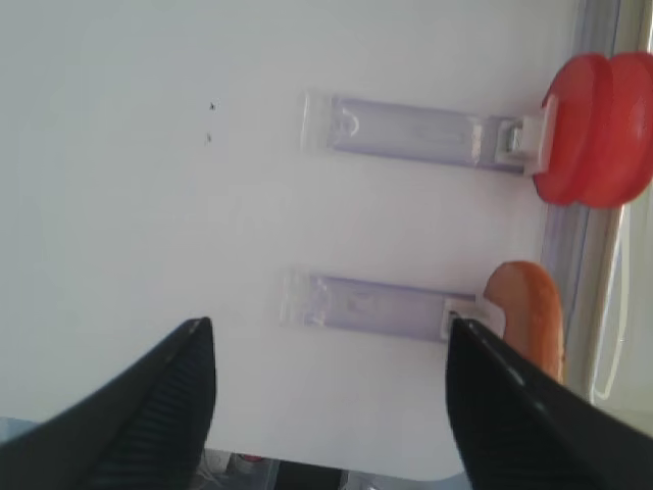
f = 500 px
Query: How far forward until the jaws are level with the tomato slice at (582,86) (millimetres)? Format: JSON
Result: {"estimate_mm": 161}
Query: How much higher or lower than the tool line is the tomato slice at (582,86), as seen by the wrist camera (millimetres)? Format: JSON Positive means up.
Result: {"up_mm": 41}
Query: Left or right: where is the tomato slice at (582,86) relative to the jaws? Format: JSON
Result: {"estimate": "right"}
